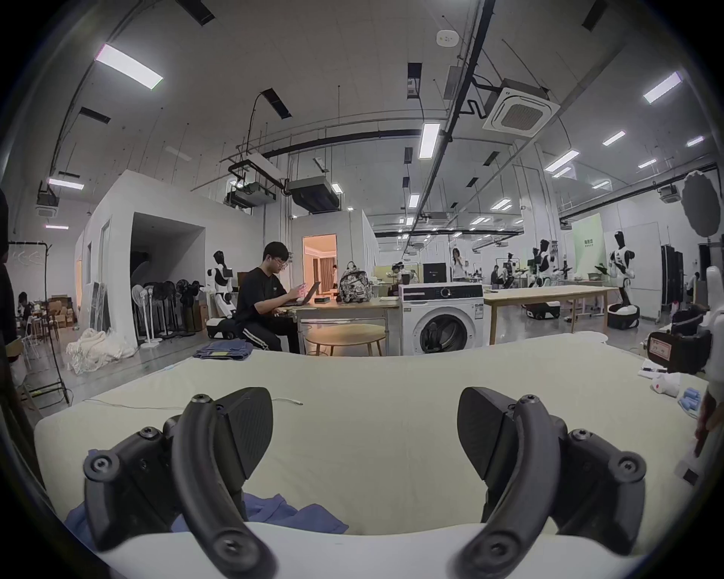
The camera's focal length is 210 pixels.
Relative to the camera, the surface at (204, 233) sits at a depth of 4.02 m.
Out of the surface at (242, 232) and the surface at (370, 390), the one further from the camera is the surface at (242, 232).
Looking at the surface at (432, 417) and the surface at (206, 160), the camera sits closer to the surface at (432, 417).
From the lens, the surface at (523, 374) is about 0.57 m away.
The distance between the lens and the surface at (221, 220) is 4.59 m.
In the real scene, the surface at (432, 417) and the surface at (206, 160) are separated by 7.99 m, point to point.
